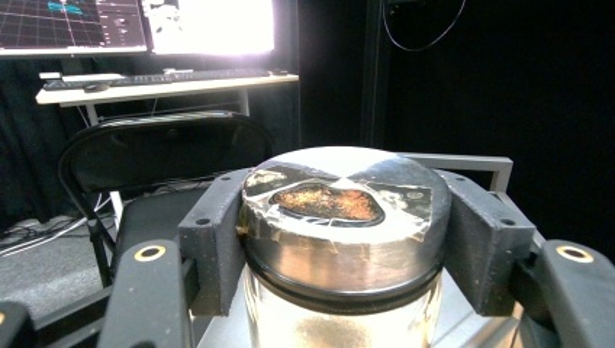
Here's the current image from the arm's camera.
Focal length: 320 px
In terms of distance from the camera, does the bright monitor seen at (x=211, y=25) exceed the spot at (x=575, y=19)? Yes
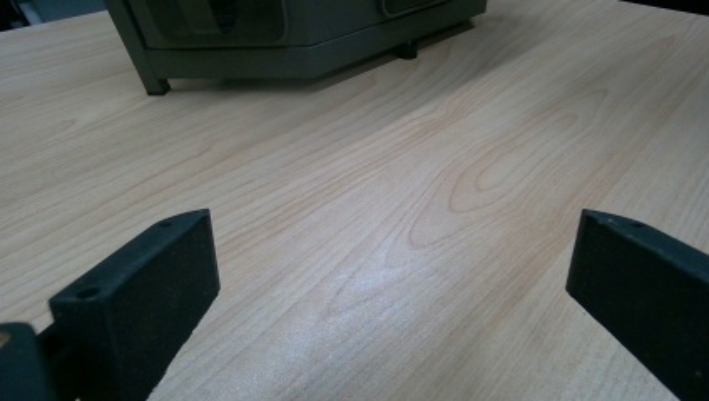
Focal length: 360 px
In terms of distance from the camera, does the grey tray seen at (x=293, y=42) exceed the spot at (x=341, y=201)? Yes
